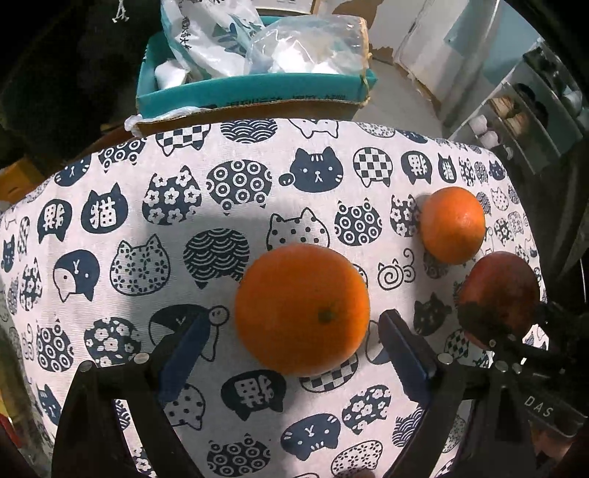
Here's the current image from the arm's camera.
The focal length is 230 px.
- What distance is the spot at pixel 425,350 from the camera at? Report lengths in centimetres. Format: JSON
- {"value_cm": 7.3}
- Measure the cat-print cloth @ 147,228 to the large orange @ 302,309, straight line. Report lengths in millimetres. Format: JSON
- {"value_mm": 106}
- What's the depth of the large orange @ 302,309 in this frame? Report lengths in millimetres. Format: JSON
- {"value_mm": 83}
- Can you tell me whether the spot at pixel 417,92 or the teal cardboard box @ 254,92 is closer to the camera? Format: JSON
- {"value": "teal cardboard box @ 254,92"}
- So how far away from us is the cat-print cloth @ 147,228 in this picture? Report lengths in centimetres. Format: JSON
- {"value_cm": 11.9}
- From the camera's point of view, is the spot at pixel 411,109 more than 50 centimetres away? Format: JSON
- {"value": true}
